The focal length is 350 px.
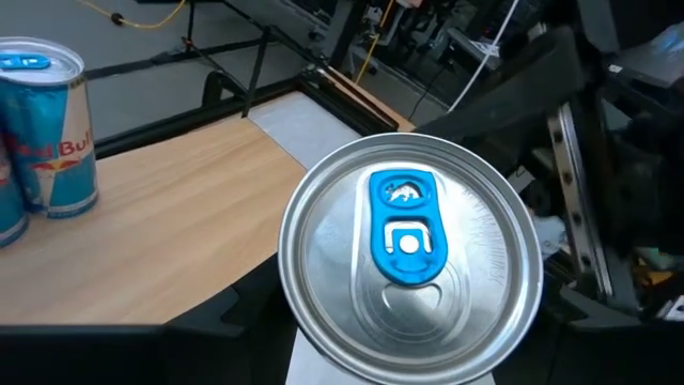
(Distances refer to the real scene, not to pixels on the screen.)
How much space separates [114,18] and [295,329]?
2.758 meters

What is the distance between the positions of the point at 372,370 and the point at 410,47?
11.514 ft

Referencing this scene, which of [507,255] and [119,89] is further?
[119,89]

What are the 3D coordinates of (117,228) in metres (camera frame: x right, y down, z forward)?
(-0.200, 0.028, 0.301)

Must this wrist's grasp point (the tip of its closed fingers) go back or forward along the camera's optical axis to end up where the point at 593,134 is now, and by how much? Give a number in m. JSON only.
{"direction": "forward", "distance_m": 0.040}

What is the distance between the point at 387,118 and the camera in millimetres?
736

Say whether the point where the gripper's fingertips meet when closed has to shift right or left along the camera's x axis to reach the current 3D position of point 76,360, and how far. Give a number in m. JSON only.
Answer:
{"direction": "left", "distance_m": 0.038}

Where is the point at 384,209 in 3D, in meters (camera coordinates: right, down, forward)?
(0.009, 0.003, 0.077)

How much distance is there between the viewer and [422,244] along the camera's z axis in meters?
0.075

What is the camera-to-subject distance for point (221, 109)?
52.8 centimetres

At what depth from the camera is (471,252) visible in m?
0.075

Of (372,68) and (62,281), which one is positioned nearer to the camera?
(62,281)

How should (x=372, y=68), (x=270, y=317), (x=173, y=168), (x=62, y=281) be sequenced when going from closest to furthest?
(x=270, y=317), (x=62, y=281), (x=173, y=168), (x=372, y=68)

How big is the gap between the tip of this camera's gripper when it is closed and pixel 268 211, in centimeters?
29.3

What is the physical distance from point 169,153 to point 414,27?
10.692 feet

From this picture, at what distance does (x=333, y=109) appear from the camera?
2.212 feet

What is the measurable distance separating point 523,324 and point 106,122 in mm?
1922

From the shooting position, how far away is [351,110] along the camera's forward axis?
68.8 centimetres

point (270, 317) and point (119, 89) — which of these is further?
point (119, 89)

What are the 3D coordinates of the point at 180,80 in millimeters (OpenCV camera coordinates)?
(-954, -668, 1990)

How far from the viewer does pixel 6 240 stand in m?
0.254

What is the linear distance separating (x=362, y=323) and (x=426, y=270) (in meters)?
0.017

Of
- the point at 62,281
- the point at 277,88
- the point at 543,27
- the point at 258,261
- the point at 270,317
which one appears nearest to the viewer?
the point at 270,317

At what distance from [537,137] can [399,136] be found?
0.391 feet

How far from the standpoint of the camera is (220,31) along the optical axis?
8.615 feet

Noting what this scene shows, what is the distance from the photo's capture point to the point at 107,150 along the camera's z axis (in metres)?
0.385

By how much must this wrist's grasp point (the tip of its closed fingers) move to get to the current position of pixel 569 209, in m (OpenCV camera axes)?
(0.095, -0.013, 0.052)
